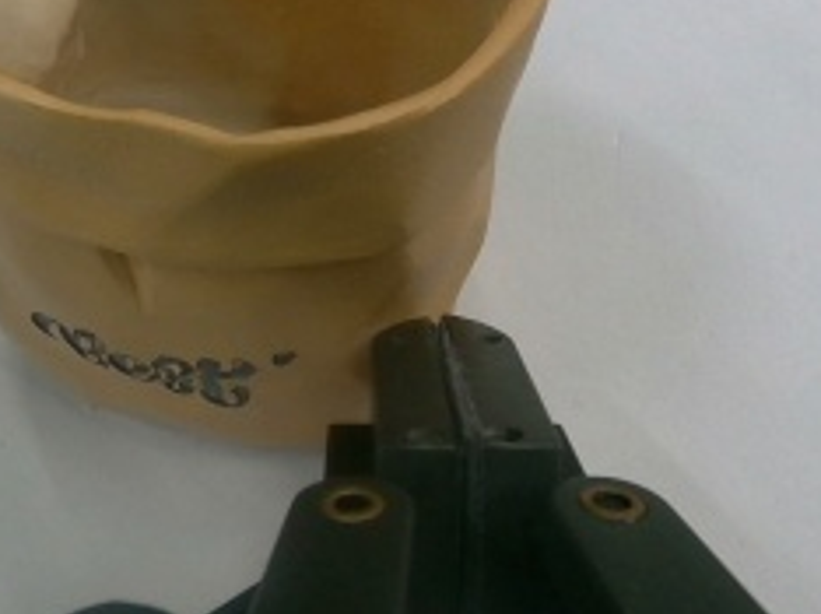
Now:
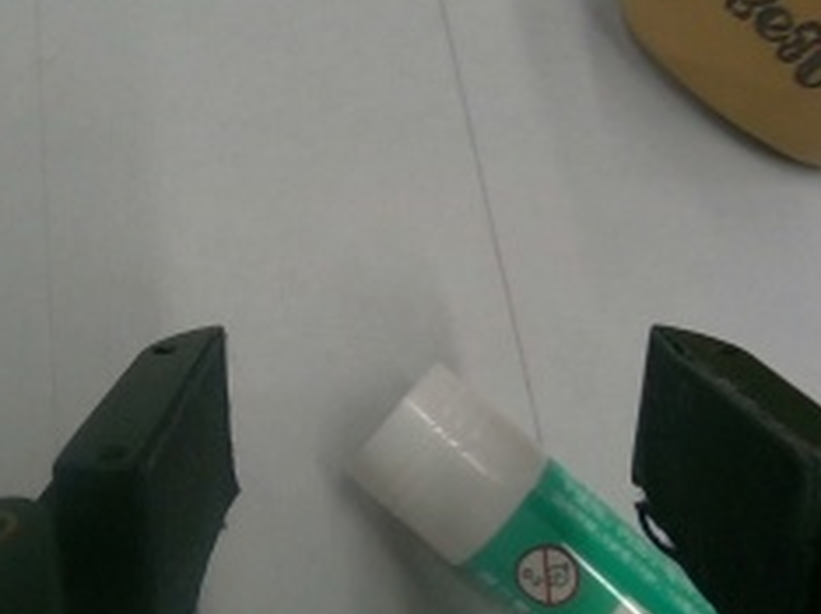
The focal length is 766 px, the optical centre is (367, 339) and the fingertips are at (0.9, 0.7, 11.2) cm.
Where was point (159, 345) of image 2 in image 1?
out of view
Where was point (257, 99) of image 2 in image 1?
out of view
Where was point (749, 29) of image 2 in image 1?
[120, 374]
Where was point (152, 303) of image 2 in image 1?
out of view
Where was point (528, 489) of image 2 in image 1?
out of view
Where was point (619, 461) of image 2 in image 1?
out of view
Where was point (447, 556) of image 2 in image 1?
out of view
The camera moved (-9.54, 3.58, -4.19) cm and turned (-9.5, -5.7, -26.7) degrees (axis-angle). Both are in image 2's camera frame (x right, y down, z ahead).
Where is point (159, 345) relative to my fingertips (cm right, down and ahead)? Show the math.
Match in image 1: out of view, so can't triangulate
Estimated depth: about 9.7 cm
Right of the camera = (x - centre x) * depth / focal length = (159 - 367) * 9.7 / 766 = -2.6 cm
Down from the camera = (y - centre y) * depth / focal length = (345 - 339) * 9.7 / 766 = 0.1 cm
From the fingertips = (right, down, depth) - fingertips = (-2.6, 0.1, 9.7) - (0.9, 0.7, 11.2) = (-3.5, -0.6, -1.5) cm
Between the fingers? maybe
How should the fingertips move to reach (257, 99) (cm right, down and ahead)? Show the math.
Match in image 1: out of view, so can't triangulate
Estimated depth: about 16.4 cm
Right of the camera = (x - centre x) * depth / focal length = (257 - 367) * 16.4 / 766 = -2.4 cm
Down from the camera = (y - centre y) * depth / focal length = (99 - 339) * 16.4 / 766 = -5.1 cm
From the fingertips = (right, down, depth) - fingertips = (-2.4, -5.1, 16.4) - (0.9, 0.7, 11.2) = (-3.3, -5.8, 5.2) cm
Between the fingers? no
